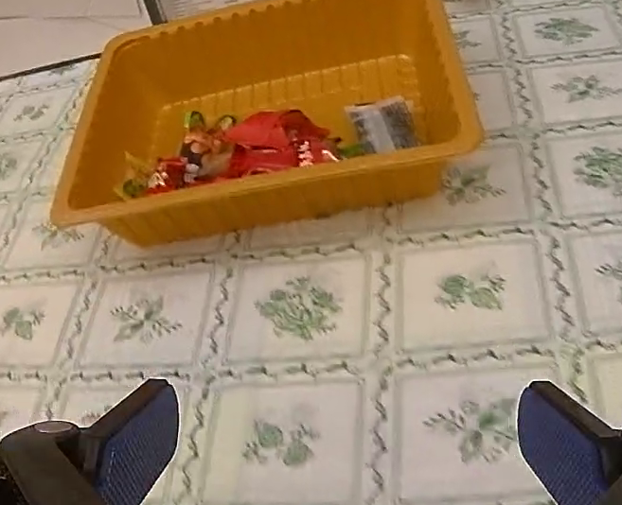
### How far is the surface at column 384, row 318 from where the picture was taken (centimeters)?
It's 39.5 centimeters away.

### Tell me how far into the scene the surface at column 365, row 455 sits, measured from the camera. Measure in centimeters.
Maybe 34.1 centimeters.

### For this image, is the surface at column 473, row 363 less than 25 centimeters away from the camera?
no

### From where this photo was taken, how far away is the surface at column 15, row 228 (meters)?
The camera is 0.537 meters from the surface at column 15, row 228.

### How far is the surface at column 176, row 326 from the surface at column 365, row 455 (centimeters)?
The distance is about 15.1 centimeters.

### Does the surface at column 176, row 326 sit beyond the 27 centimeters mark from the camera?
yes

